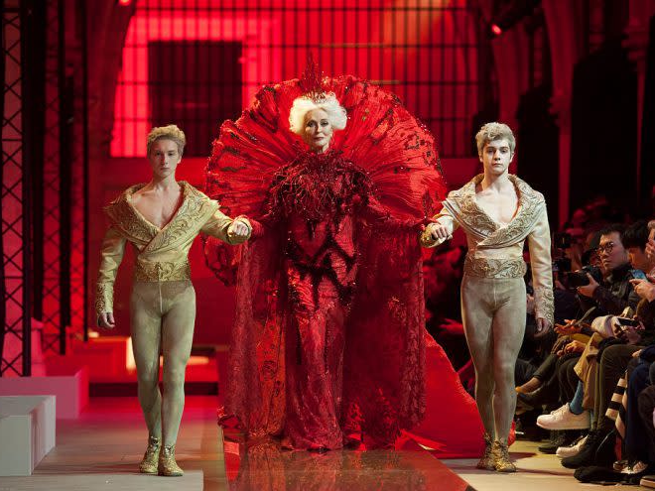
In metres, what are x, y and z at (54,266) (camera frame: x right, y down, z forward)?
(-3.33, 0.25, 31.99)

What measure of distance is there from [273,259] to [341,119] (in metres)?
0.86

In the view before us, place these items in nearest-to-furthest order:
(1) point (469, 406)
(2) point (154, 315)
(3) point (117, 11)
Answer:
(2) point (154, 315) < (1) point (469, 406) < (3) point (117, 11)

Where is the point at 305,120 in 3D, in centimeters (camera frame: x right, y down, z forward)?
(-12, -65, 1371)

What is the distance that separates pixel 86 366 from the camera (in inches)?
855

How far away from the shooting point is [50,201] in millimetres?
31986

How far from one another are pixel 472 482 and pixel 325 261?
144 centimetres

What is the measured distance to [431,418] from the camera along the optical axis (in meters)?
15.1

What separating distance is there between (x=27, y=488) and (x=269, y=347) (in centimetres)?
229

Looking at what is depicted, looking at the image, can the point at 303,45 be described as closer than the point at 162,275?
No

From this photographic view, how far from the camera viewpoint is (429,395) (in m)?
15.0

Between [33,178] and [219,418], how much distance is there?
11159mm

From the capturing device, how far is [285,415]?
1402cm

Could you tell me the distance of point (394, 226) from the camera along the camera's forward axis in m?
13.9

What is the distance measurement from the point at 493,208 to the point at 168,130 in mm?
1854

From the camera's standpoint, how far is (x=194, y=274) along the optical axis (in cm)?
3257

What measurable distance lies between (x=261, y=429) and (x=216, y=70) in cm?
2336

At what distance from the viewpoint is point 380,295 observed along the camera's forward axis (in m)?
14.3

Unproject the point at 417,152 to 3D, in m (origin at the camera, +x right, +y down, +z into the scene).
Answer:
(0.49, -0.51, 14.38)

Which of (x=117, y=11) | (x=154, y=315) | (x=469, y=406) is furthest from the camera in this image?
(x=117, y=11)

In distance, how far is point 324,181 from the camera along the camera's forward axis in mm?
13593

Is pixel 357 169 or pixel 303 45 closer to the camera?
pixel 357 169
